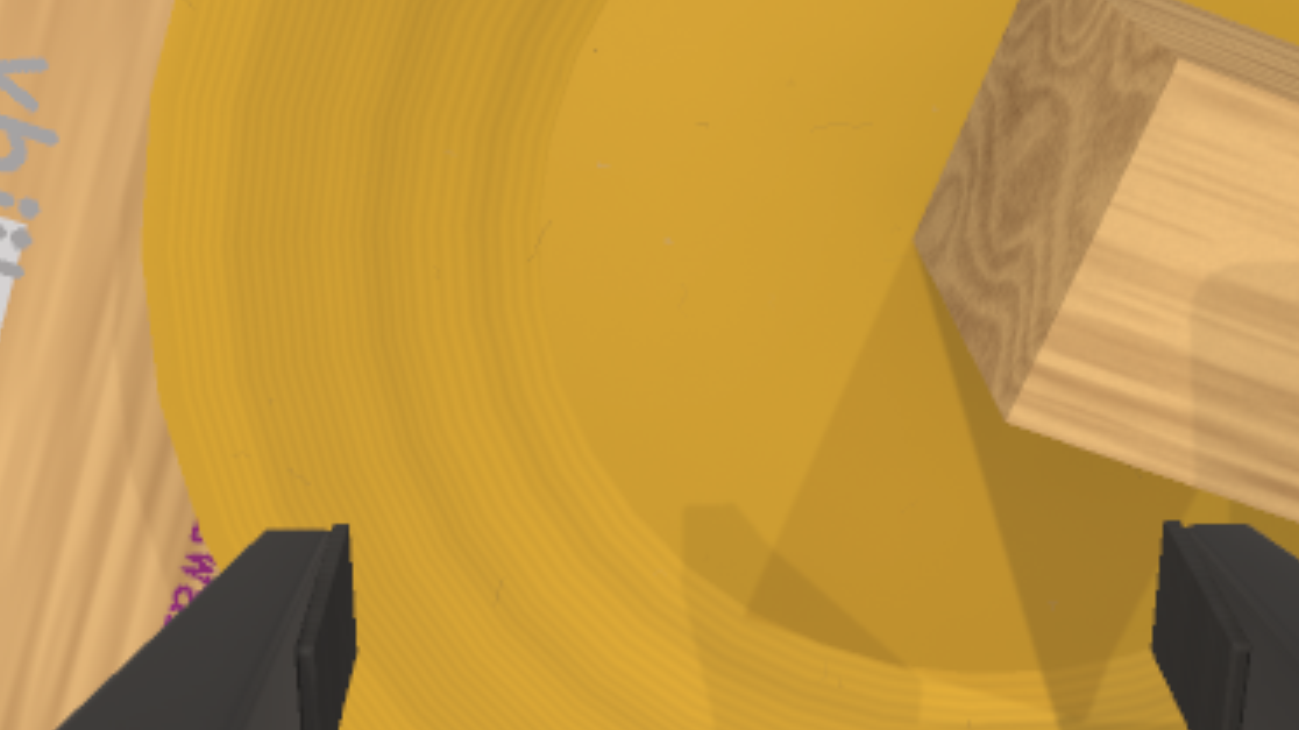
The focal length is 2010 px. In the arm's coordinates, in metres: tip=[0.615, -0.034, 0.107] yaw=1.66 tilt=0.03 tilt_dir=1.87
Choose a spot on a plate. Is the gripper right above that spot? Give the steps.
Plate: pixel (724, 96)
Where the gripper would land: (684, 203)
Error right in the image ≈ 0.005 m
Error up in the image ≈ 0.015 m
Image right, in the arm's axes = (cos(yaw), sin(yaw)) = (cos(1.66), sin(1.66)) = (-0.089, 0.996)
Image up, in the arm's axes = (-sin(yaw), cos(yaw)) = (-0.996, -0.089)
Move = error right × image right + error up × image up = 0.005 × (-0.089, 0.996) + 0.015 × (-0.996, -0.089) = (-0.015, 0.004) m
Target = tip + move = (0.615, -0.034) + (-0.015, 0.004) = (0.600, -0.030) m
Distance to move = √((-0.015)² + 0.004²) = 0.016 m
Lined up (within 0.02 m)? 0.016 < 0.02, so yes
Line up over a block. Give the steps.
Block: pixel (1244, 260)
Where the gripper would land: (684, 203)
Error right in the image ≈ 0.055 m
Error up in the image ≈ 0.012 m (as if seen from straight overhead; perspective puts the point's pixel below the landing spot)
Image right, in the arm's axes = (cos(yaw), sin(yaw)) = (cos(1.66), sin(1.66)) = (-0.089, 0.996)
Image up, in the arm's axes = (-sin(yaw), cos(yaw)) = (-0.996, -0.089)
Move = error right × image right + error up × image up = 0.055 × (-0.089, 0.996) + 0.012 × (-0.996, -0.089) = (-0.017, 0.054) m
Target = tip + move = (0.615, -0.034) + (-0.017, 0.054) = (0.598, 0.020) m
Distance to move = √((-0.017)² + 0.054²) = 0.057 m
Lined up before the move (within 0.02 m)? 0.057 ≥ 0.02, so no
